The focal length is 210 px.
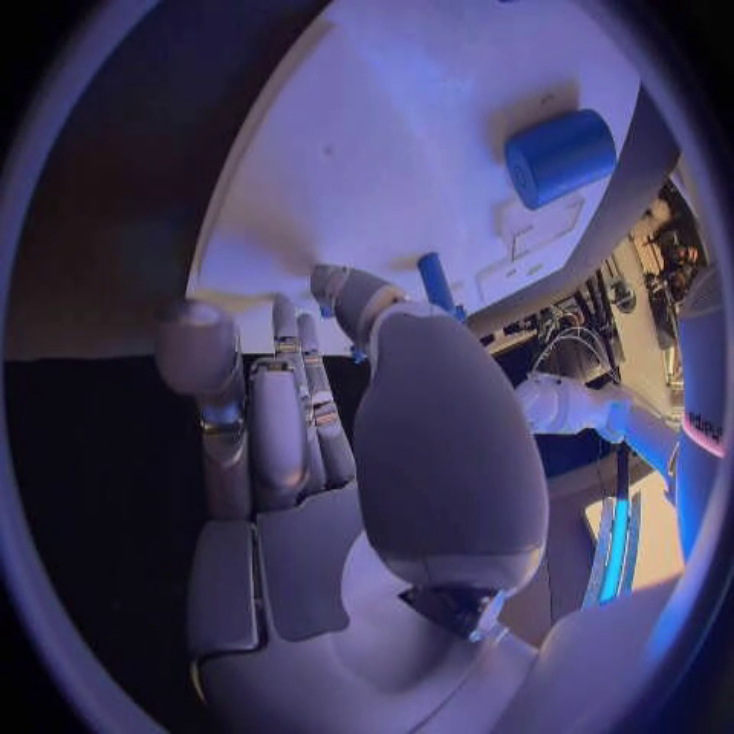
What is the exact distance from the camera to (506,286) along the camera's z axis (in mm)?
239

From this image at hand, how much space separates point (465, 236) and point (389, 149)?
0.315 ft

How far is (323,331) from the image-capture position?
0.222 metres

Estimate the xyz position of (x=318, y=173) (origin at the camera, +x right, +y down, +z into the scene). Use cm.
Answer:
(-1.8, -6.4, 7.2)

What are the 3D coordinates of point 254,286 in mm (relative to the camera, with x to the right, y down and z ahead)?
(-70, -41, 121)

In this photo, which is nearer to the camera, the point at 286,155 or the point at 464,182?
the point at 286,155

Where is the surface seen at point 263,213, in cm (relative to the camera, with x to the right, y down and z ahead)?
(-4.4, -5.5, 7.8)

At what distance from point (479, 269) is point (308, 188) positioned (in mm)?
187

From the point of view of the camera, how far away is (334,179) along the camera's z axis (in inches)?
3.02

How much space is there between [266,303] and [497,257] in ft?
0.714

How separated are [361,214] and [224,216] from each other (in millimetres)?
69

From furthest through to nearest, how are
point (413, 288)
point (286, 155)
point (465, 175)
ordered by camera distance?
1. point (413, 288)
2. point (465, 175)
3. point (286, 155)

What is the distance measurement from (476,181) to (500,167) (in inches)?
0.68

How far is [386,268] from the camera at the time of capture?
0.152 metres

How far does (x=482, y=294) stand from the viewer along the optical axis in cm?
24.4

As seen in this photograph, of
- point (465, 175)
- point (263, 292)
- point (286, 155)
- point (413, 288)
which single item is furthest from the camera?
point (413, 288)

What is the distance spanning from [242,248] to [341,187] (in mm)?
56

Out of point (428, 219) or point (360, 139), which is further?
point (428, 219)

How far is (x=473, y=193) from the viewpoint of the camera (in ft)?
0.325

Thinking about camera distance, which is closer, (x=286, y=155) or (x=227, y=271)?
(x=286, y=155)

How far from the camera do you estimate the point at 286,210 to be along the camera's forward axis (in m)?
0.082

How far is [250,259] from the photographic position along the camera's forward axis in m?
0.098

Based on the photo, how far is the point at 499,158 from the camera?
7.7 centimetres
